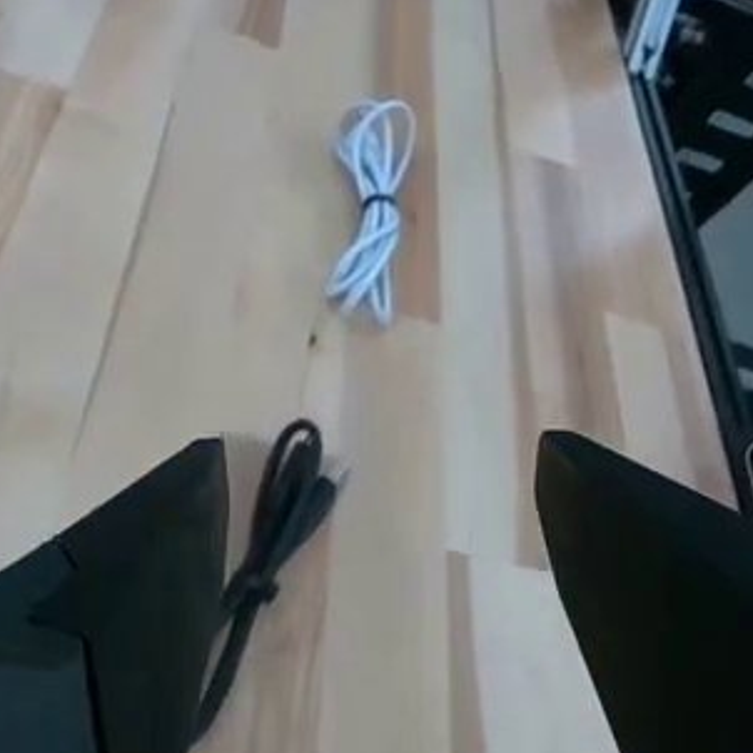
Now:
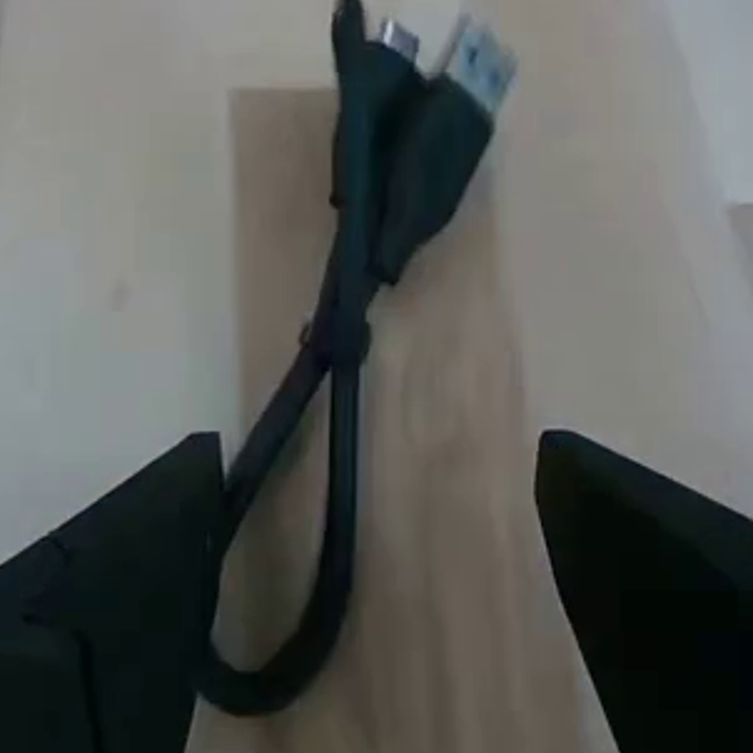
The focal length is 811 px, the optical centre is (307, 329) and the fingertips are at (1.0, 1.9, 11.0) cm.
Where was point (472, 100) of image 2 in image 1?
[330, 482]
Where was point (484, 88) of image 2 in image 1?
[338, 477]
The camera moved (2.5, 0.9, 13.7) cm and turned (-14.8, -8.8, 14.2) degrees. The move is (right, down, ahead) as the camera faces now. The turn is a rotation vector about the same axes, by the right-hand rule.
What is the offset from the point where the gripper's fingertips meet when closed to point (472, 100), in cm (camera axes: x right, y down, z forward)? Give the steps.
Match in image 1: (330, 482)
Lens distortion: small
With the camera's turn undone = (330, 482) rotated by (14.8, 8.8, -14.2) degrees = (466, 247)
Disparity in y = 247 − 100 = 147 px
Pixels from centre = 247 − 329 = -82 px
Depth = (focal length × move down − pixels from centre × move ahead) / disparity = (811 × 0.9 − (-82) × 13.7) / 147 = (729.9 − (-1123.4)) / 147 = 1853.3 / 147 = 12.6 cm
Right of the camera = (x − centre x) × depth / focal length = (472 − 307) × 12.6 / 811 = 2.6 cm
Down from the camera = (y − centre y) × depth / focal length = (100 − 329) × 12.6 / 811 = -3.6 cm
From the fingertips = (right, down, depth) − fingertips = (2.6, -3.6, 12.6) − (1.0, 1.9, 11.0) = (1.6, -5.5, 1.6) cm
If I closed now, would that point be between the fingertips? no
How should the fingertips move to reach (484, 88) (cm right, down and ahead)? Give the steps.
Match in image 1: (338, 477)
Lens distortion: small
With the camera's turn undone = (338, 477) rotated by (14.8, 8.8, -14.2) degrees = (473, 240)
Disparity in y = 240 − 88 = 152 px
Pixels from centre = 240 − 329 = -89 px
Depth = (focal length × move down − pixels from centre × move ahead) / disparity = (811 × 0.9 − (-89) × 13.7) / 152 = (729.9 − (-1219.3)) / 152 = 1949.2 / 152 = 12.8 cm
Right of the camera = (x − centre x) × depth / focal length = (484 − 307) × 12.8 / 811 = 2.8 cm
Down from the camera = (y − centre y) × depth / focal length = (88 − 329) × 12.8 / 811 = -3.8 cm
From the fingertips = (right, down, depth) − fingertips = (2.8, -3.8, 12.8) − (1.0, 1.9, 11.0) = (1.8, -5.7, 1.8) cm
If I closed now, would that point be between the fingertips? no
